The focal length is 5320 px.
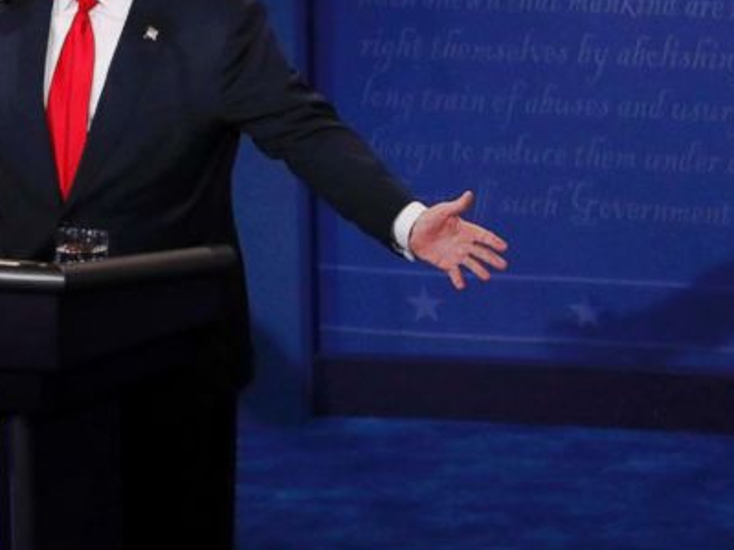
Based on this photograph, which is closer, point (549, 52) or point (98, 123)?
point (98, 123)

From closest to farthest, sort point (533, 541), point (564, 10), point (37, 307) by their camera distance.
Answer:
point (37, 307) → point (533, 541) → point (564, 10)

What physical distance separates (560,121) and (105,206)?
27.2 feet

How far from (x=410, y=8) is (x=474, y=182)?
2.00ft

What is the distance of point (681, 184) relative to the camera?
55.9ft

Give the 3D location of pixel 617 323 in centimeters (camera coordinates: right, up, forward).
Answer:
(82, -16, 1733)

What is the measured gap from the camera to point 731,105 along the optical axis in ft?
55.3

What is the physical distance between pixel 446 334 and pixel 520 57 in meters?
1.02

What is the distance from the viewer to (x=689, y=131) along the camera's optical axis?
16975 millimetres

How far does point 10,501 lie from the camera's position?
833 cm

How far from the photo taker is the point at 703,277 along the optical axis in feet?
56.1

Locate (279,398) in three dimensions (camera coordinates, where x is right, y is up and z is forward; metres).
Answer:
(-0.28, -0.40, 17.35)

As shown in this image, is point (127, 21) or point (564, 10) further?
point (564, 10)

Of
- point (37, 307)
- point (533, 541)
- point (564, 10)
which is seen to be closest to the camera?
point (37, 307)

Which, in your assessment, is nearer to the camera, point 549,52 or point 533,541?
point 533,541

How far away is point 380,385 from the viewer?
695 inches

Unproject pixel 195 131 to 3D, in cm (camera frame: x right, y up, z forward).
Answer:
(-29, 25, 908)

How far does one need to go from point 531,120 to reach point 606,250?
489mm

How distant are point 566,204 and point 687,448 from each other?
1055 millimetres

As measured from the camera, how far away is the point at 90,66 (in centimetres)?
906

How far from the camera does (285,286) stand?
56.9 ft

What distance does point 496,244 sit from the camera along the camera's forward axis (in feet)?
29.8

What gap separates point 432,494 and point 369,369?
2.32m
